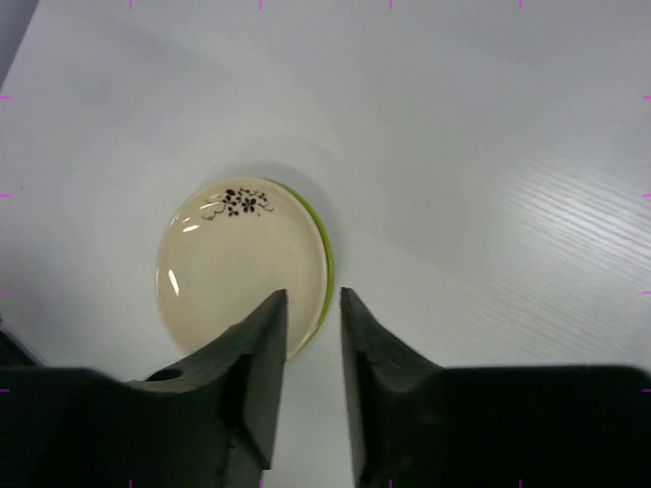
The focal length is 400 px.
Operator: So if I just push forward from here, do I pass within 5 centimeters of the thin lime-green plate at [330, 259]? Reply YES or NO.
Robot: NO.
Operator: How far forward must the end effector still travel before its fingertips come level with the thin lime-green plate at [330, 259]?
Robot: 9.8 centimeters.
